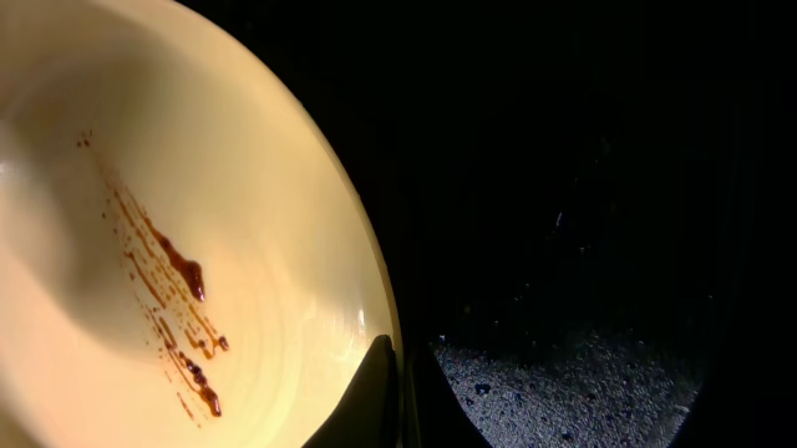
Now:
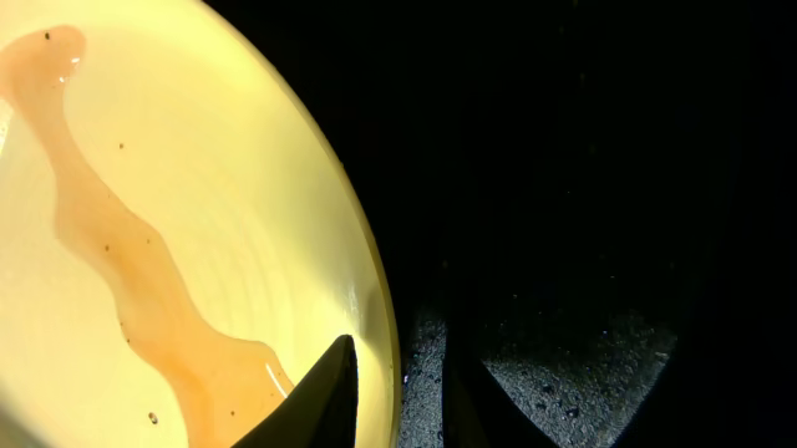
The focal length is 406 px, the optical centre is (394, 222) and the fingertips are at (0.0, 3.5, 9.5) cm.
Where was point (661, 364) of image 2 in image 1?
[681, 417]
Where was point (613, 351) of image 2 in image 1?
[633, 402]
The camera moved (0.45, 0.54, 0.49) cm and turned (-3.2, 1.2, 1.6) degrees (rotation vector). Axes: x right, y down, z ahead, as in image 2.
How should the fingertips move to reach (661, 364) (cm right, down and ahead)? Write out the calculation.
Same point in image 1: (681, 417)
Lens distortion: small
Corrected for the turn = (681, 417) rotated by (3.2, -1.2, -1.6) degrees = (667, 380)
Parallax in y = 380 − 364 = 16 px
Pixels from centre = 380 − 222 = 158 px
Depth = (focal length × move down − pixels from centre × move ahead) / parallax = (406 × 0.54 − 158 × 0.49) / 16 = (219.24 − 77.42) / 16 = 141.82 / 16 = 8.9 cm
Right of the camera = (x − centre x) × depth / focal length = (661 − 394) × 8.9 / 406 = 5.9 cm
Down from the camera = (y − centre y) × depth / focal length = (364 − 222) × 8.9 / 406 = 3.1 cm
Offset = (right, down, depth) − fingertips = (5.9, 3.1, 8.9) − (0.0, 3.5, 9.5) = (5.9, -0.4, -0.6) cm
Between the fingers? no
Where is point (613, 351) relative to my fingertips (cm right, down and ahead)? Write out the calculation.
Same point in image 1: (633, 402)
Lens distortion: small, but the shift is too small to rely on once the turn is undone
Depth by eye ≈ 9.1 cm
Right of the camera = (x − centre x) × depth / focal length = (613 − 394) × 9.1 / 406 = 4.9 cm
Down from the camera = (y − centre y) × depth / focal length = (351 − 222) × 9.1 / 406 = 2.9 cm
Offset = (right, down, depth) − fingertips = (4.9, 2.9, 9.1) − (0.0, 3.5, 9.5) = (4.9, -0.6, -0.4) cm
Between the fingers? maybe
